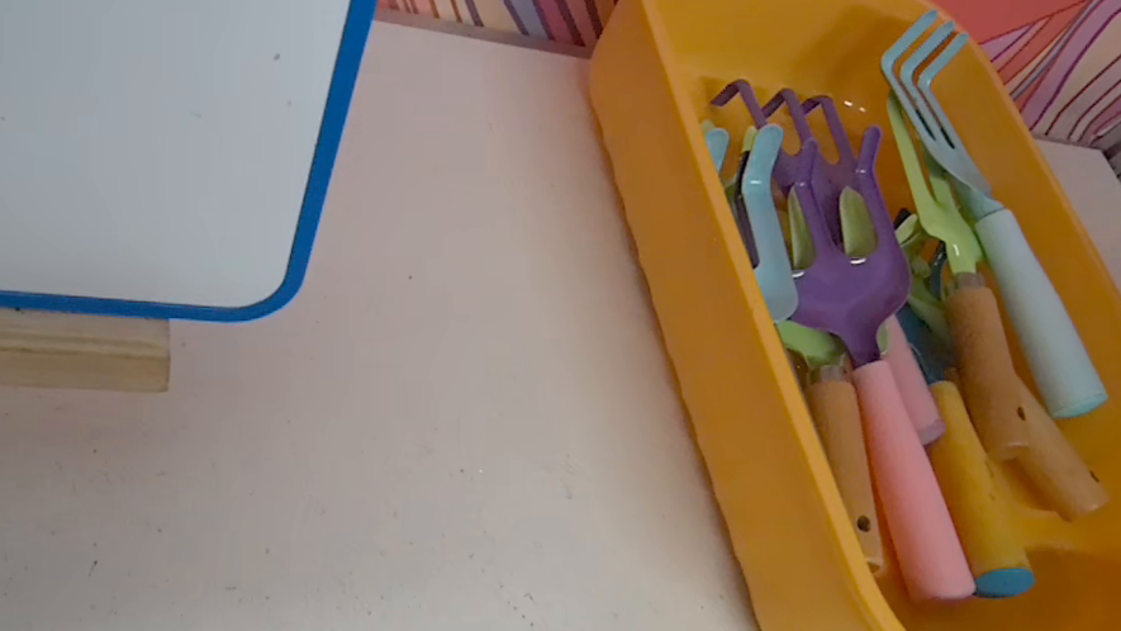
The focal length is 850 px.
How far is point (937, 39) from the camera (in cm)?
48.6
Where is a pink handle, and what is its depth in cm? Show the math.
Position in the image: (911, 499)
Edges: (860, 366), (945, 599)
Apparent size = √((945 − 860)² + (599 − 366)²) = 248 px
True size ≈ 10.4 cm
Distance from the camera = focal length × true size / apparent size = 850 × 10.4 / 248 = 35.6 cm
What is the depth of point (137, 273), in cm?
23.4
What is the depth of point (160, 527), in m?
0.27
